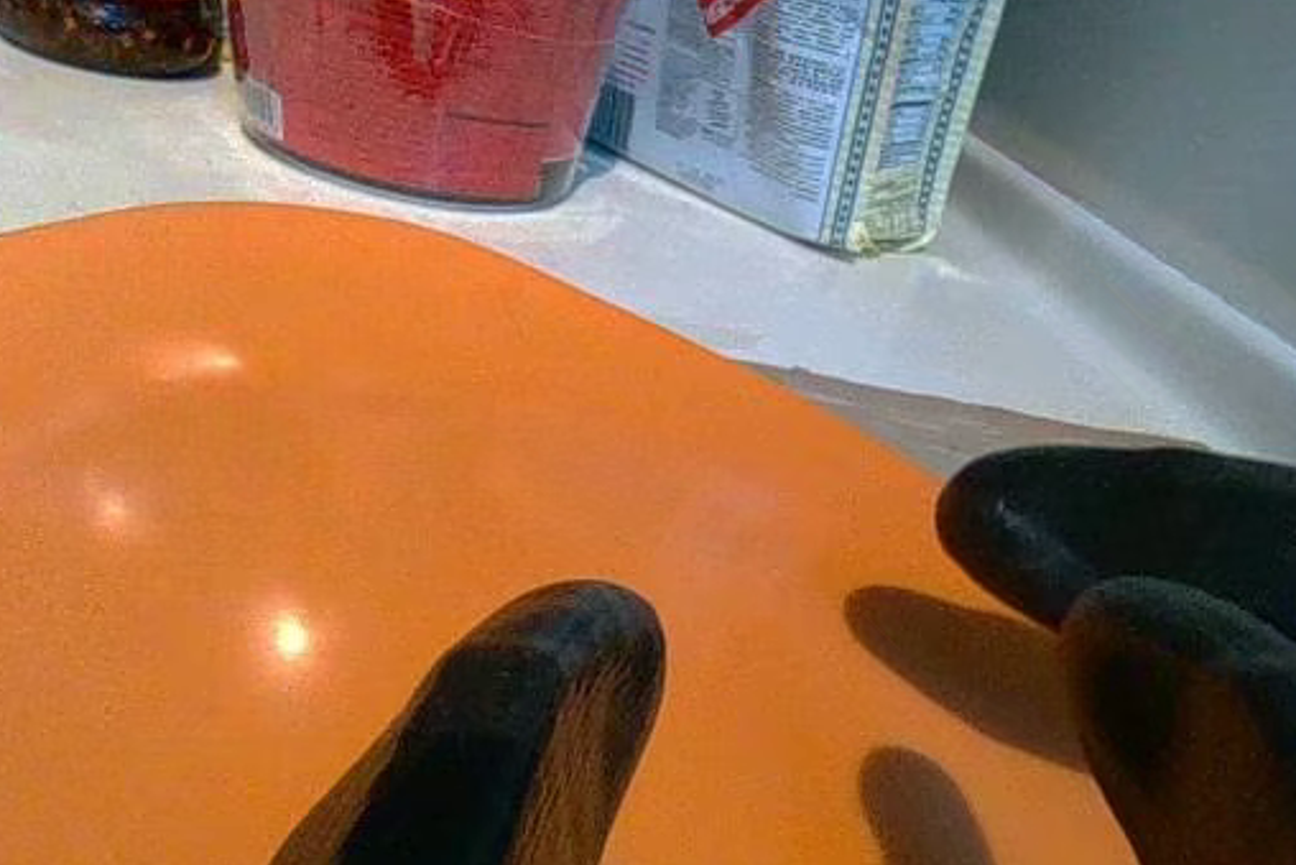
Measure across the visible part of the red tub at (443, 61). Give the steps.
Actual size ~ 10.7 cm
Opposite edges: (235, 61), (608, 61)
Size in the image = 608 - 235 = 373 px
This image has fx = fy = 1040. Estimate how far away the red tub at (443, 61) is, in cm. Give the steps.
Depth = focal length * actual size / size in the image = 1040 * 10.7 / 373 = 29.8 cm
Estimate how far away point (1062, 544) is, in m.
0.141
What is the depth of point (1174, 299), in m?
0.344
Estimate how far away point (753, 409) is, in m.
0.213
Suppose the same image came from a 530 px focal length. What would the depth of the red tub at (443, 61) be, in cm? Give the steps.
Depth = focal length * actual size / size in the image = 530 * 10.7 / 373 = 15.2 cm
